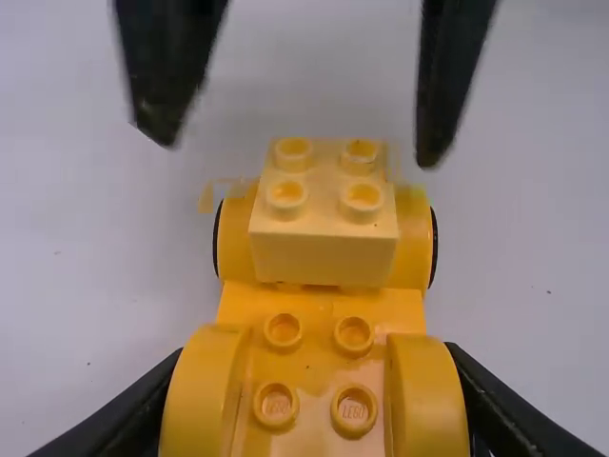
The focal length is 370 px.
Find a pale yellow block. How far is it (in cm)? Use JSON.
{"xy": [324, 250], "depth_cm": 8.4}
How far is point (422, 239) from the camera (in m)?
0.097
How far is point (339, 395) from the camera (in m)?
0.081
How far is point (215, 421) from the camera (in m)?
0.066
